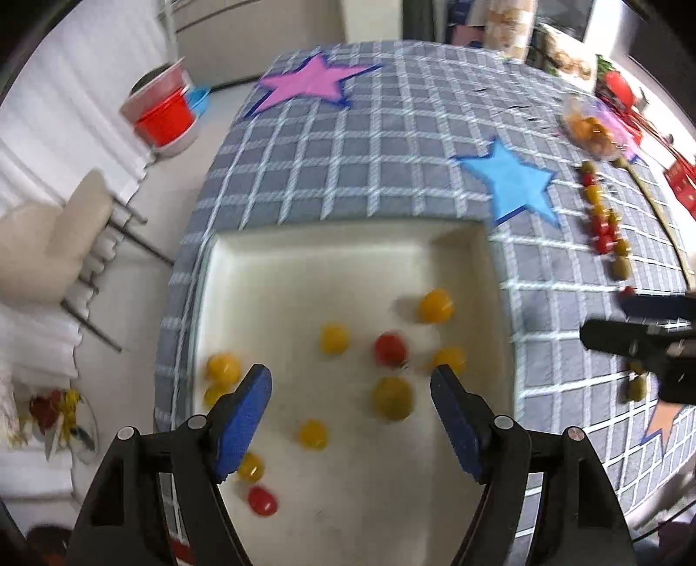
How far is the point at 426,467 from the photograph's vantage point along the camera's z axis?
0.488 feet

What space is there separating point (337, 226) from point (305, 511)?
207 millimetres

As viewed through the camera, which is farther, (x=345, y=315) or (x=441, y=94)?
(x=441, y=94)

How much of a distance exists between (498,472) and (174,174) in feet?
4.989

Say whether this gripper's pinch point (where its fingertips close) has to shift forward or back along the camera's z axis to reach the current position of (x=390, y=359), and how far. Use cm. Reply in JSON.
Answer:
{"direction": "forward", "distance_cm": 3.1}

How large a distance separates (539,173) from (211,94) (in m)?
2.072

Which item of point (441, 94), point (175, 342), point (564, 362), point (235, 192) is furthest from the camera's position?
point (441, 94)

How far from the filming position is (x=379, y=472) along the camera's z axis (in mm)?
151

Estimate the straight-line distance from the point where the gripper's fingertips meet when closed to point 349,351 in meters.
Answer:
0.050

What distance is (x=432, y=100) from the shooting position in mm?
266

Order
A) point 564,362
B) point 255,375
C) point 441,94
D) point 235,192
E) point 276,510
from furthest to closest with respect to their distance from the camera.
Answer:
point 441,94, point 235,192, point 564,362, point 276,510, point 255,375

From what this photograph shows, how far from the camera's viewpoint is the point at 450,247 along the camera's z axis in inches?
7.77

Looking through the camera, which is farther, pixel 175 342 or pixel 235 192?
pixel 235 192

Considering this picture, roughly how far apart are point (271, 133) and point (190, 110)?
1.336 m

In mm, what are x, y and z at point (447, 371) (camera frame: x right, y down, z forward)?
(40, 31, 103)

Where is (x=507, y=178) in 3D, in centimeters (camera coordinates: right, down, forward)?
(15.8, -11.9, 21.8)

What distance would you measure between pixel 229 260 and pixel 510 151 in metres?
0.311

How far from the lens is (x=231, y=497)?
0.149 metres

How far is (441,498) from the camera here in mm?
139

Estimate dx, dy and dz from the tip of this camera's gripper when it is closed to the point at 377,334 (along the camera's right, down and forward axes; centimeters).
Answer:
(1.9, -0.9, 5.1)

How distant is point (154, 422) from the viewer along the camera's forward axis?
177 millimetres

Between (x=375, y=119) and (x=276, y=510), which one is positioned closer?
(x=276, y=510)

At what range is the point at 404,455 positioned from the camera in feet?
0.503

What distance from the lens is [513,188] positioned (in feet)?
0.702

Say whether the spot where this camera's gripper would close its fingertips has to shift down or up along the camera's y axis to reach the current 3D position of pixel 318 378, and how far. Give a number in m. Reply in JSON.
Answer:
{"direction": "down", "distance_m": 0.020}

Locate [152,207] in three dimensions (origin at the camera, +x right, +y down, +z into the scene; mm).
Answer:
(-968, -436, 997)
